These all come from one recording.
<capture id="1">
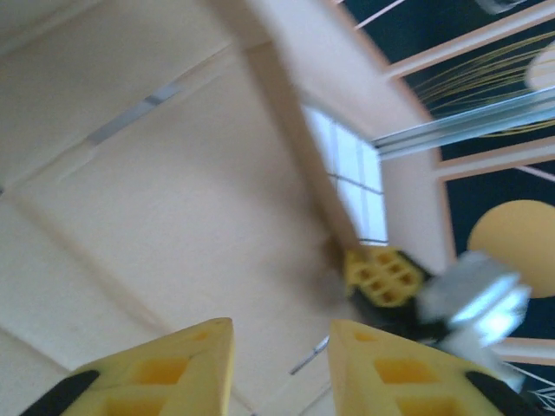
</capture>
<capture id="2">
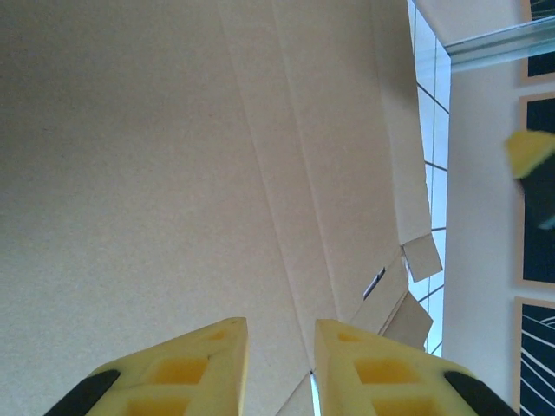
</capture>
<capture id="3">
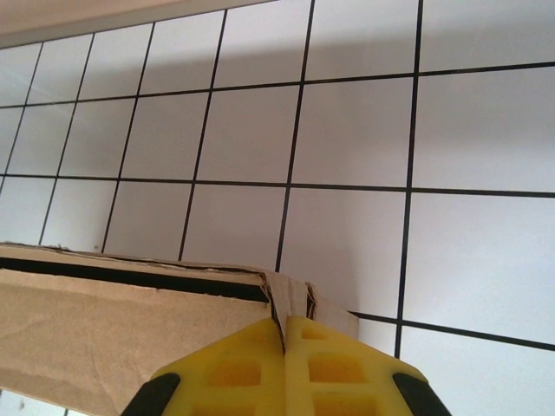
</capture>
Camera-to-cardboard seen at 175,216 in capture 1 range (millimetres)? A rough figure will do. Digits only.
301
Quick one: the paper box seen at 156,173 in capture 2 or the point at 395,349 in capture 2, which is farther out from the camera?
paper box seen at 156,173 in capture 2
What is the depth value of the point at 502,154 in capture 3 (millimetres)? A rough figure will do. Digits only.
249
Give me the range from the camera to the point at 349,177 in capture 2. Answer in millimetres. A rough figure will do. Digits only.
315
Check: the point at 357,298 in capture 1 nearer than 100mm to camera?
No.
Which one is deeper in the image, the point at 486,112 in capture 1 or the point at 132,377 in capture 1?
point at 486,112 in capture 1
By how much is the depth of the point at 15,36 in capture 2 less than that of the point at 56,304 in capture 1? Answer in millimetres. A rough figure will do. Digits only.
101
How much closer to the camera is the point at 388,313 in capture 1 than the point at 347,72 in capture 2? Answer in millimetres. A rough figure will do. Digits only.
75
